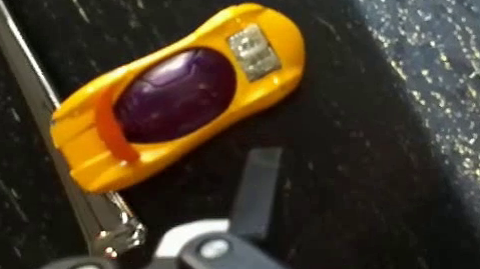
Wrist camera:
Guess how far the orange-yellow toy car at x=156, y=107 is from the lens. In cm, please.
19.9 centimeters
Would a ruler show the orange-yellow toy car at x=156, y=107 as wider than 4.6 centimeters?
no
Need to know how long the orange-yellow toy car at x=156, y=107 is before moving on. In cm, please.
7.3 centimeters
